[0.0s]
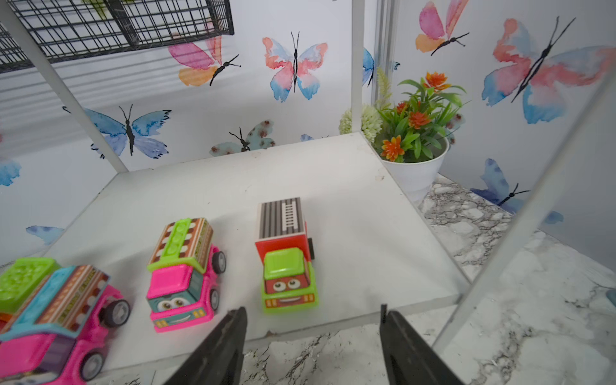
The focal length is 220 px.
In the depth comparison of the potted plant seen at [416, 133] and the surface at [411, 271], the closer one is the surface at [411, 271].
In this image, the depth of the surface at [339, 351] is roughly 9.5 in.
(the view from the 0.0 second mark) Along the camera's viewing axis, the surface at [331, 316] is 4.5 in out.
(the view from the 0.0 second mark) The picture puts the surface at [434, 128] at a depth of 11.3 in.
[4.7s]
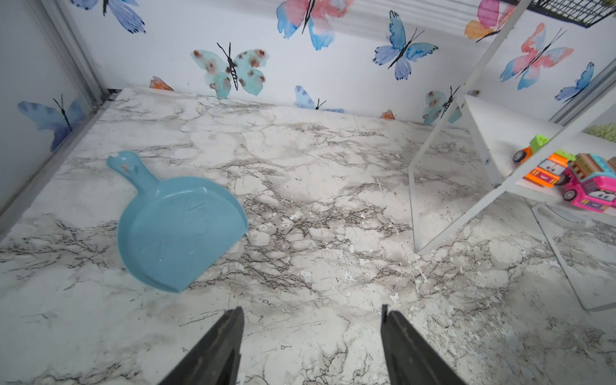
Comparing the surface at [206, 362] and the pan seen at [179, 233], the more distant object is the pan seen at [179, 233].
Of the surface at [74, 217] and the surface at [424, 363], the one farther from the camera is the surface at [74, 217].
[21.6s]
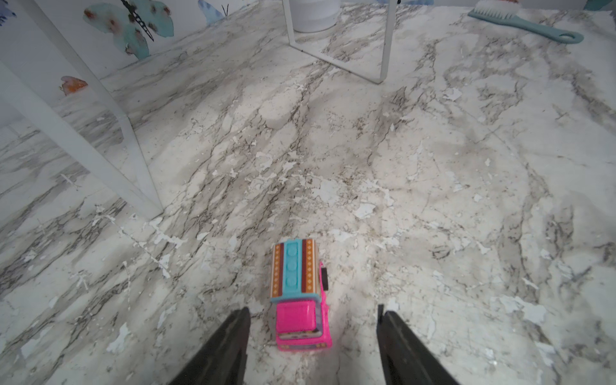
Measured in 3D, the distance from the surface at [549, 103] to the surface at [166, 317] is 15.0 in.
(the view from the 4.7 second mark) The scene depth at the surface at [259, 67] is 18.2 in.
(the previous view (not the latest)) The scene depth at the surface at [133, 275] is 9.3 in.
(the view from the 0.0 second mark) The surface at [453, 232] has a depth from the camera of 13.3 in.
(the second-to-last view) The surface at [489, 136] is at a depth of 10.5 in.
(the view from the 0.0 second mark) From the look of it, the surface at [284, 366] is 9.3 in from the camera.
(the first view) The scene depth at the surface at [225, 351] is 3.2 in.
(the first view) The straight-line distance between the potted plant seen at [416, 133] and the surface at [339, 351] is 10.4 in.
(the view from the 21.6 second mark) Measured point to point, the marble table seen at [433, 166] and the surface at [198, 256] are 7.9 in apart.
